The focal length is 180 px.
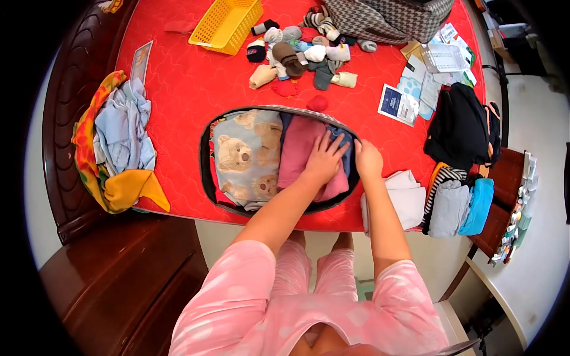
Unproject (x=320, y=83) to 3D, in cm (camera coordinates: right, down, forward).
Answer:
(6.4, -33.4, 53.6)

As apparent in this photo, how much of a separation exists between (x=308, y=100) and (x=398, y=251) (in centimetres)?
54.2

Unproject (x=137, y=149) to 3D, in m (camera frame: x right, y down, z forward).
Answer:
(-0.783, -0.165, 0.593)

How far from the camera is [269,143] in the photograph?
0.53 m

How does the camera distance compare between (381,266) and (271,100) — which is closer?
(381,266)

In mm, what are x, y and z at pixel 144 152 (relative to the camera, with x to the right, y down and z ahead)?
(-764, -154, 632)

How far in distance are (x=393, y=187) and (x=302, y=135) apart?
0.39 meters

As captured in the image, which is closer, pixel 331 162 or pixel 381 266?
pixel 381 266

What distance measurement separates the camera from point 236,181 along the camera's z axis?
0.56 metres

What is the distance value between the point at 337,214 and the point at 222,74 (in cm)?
72.3

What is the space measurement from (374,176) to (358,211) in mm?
295

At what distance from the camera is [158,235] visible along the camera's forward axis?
77.6cm

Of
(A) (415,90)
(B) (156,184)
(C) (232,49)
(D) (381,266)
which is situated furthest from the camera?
(B) (156,184)

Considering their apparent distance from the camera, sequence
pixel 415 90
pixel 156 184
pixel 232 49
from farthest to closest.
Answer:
pixel 156 184 → pixel 415 90 → pixel 232 49

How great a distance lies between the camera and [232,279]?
0.719 feet

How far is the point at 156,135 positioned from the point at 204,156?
422mm

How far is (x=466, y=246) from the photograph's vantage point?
1.16 metres

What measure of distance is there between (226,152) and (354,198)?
0.49m

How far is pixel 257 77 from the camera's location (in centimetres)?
51.5

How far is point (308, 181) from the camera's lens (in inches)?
17.65

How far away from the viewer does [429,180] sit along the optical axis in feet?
2.14

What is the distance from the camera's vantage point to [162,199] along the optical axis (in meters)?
0.74
